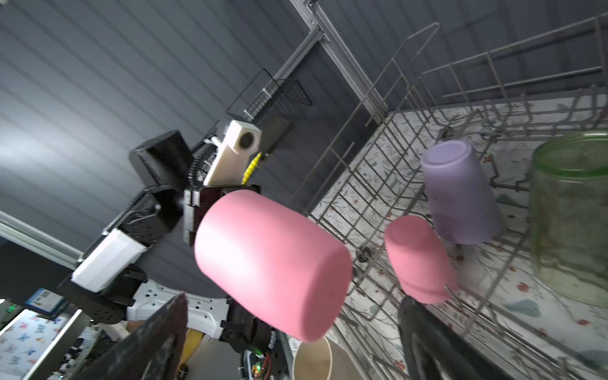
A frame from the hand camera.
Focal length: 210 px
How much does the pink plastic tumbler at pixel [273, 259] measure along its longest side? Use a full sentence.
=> Judging from the image, the pink plastic tumbler at pixel [273, 259] is about 11.4 cm long.
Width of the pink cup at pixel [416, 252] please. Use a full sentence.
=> The physical width of the pink cup at pixel [416, 252] comes out to 7.0 cm.
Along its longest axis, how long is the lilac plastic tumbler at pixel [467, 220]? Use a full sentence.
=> The maximum extent of the lilac plastic tumbler at pixel [467, 220] is roughly 14.1 cm.
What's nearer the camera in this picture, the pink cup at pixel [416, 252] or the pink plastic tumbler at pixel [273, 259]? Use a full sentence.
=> From the camera's viewpoint, the closer of the pink cup at pixel [416, 252] and the pink plastic tumbler at pixel [273, 259] is the pink plastic tumbler.
